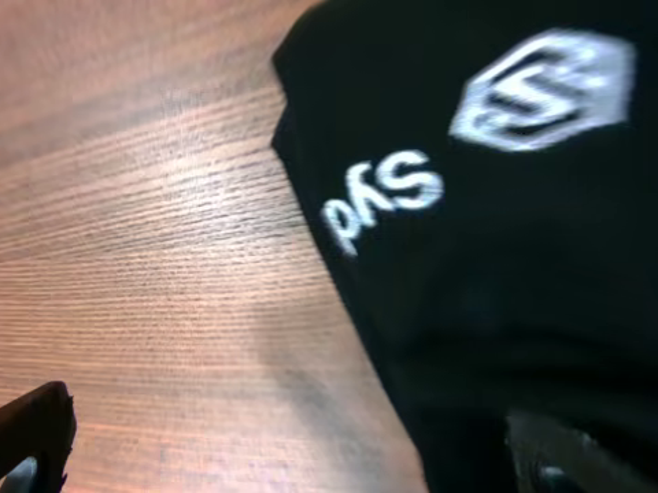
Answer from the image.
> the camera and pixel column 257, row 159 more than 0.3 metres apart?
no
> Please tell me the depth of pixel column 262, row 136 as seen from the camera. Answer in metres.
approximately 0.132 metres
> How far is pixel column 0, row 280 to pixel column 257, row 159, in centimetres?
approximately 12.2 centimetres
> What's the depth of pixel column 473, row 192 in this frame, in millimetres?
approximately 114 millimetres
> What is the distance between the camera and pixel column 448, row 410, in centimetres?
approximately 12.2 centimetres
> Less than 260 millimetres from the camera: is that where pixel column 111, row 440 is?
yes
